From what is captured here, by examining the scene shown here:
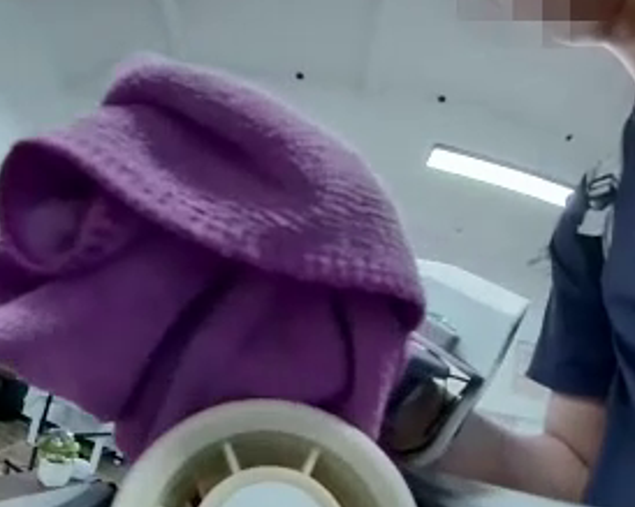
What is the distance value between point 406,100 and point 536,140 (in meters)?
1.08

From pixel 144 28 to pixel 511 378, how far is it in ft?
14.14

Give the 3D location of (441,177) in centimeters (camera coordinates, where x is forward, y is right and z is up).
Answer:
(325.4, 114.1, 71.4)

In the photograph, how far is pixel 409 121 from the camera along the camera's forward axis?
2828mm

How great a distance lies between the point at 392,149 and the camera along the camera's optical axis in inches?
122.51

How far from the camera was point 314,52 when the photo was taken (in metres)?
2.45

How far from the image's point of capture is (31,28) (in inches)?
87.68

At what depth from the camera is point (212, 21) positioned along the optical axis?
2309 millimetres

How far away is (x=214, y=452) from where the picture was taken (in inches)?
3.32

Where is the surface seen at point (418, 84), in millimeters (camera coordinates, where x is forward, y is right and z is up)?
(2536, 755, 1247)

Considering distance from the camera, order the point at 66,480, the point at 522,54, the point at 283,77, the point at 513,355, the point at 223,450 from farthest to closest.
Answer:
the point at 513,355
the point at 283,77
the point at 522,54
the point at 66,480
the point at 223,450

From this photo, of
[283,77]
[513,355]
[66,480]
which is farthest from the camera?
[513,355]

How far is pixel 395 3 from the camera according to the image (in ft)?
6.74

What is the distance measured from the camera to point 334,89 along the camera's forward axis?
270.7cm

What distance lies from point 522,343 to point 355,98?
2740mm

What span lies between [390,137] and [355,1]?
3.829 ft

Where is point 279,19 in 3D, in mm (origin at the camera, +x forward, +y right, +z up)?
(2266, -210, 1633)

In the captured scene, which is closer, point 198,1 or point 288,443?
point 288,443

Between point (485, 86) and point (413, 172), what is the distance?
1.03 meters

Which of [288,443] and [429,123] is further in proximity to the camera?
[429,123]

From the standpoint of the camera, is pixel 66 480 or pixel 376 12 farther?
pixel 376 12

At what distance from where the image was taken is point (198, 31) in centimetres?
237.6

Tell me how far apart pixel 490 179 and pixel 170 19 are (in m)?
2.51
